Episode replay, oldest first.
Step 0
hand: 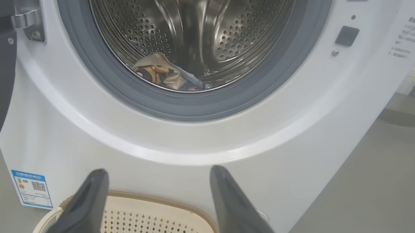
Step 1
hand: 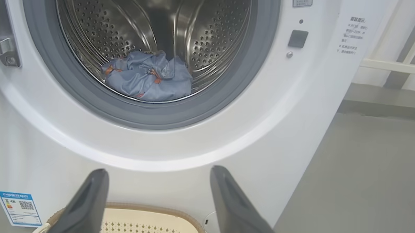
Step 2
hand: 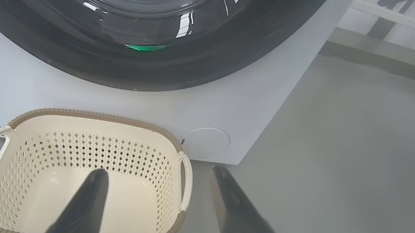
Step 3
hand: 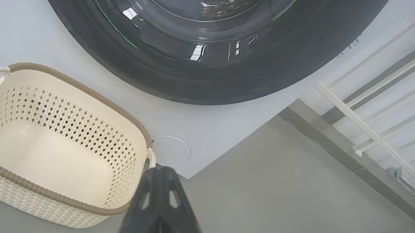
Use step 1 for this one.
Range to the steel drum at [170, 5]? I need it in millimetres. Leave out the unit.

638

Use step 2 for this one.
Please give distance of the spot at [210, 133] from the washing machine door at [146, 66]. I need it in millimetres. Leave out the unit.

212

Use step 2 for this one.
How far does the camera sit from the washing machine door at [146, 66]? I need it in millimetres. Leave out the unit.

334

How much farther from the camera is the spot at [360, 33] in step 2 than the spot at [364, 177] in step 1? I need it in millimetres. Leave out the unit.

651

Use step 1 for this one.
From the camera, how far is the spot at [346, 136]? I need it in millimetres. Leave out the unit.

1111

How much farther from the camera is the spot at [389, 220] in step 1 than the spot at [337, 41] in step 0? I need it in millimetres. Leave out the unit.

395

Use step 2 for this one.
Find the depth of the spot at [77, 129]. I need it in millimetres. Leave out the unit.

418

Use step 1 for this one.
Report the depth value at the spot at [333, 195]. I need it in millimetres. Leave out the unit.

785

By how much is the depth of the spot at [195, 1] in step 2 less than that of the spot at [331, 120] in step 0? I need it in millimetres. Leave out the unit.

56

